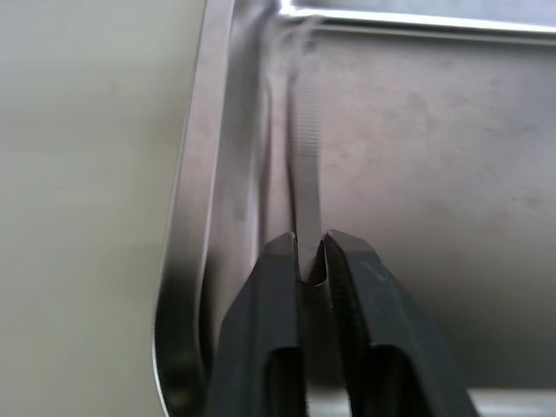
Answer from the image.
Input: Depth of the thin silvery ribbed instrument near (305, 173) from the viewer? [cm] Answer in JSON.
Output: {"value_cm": 11.3}
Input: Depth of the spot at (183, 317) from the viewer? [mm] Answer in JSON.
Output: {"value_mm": 78}
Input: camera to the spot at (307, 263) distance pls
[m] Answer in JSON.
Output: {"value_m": 0.094}
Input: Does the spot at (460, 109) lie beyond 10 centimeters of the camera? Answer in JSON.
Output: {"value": true}
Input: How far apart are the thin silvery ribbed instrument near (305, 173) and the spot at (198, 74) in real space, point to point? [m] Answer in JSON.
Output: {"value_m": 0.048}
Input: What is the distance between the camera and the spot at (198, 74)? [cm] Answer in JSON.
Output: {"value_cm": 11.1}
